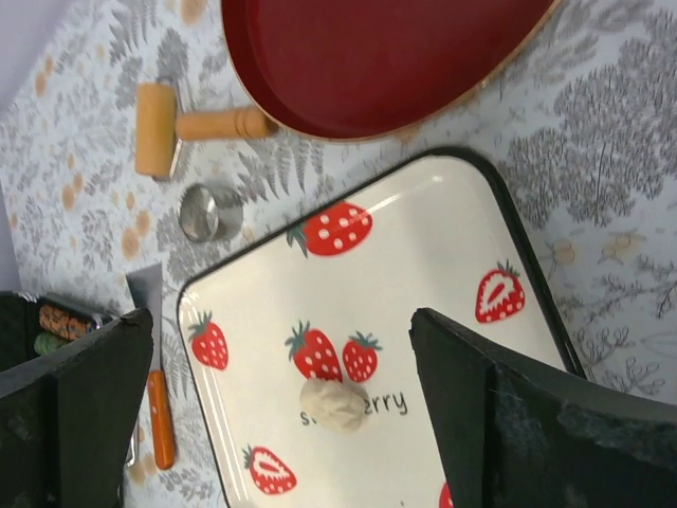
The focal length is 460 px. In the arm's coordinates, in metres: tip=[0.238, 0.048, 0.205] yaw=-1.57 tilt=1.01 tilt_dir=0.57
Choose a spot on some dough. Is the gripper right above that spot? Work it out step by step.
Dough: at (333, 403)
Going straight down, the gripper lands at: (483, 266)
Error right in the picture ~ -0.100 m
Error up in the picture ~ -0.111 m
Picture right, in the arm's axes = (cos(yaw), sin(yaw)) = (cos(-1.57), sin(-1.57)) = (0.001, -1.000)
Picture up, in the arm's axes = (-sin(yaw), cos(yaw)) = (1.000, 0.001)
Move = error right * picture right + error up * picture up = -0.100 * (0.001, -1.000) + (-0.111) * (1.000, 0.001) = (-0.111, 0.100) m
New position = tip + move = (0.238, 0.048) + (-0.111, 0.100) = (0.127, 0.148) m
Length of the move = sqrt((-0.111)**2 + 0.100**2) = 0.149 m
Lined up (within 0.02 m)? 0.149 >= 0.02, so no
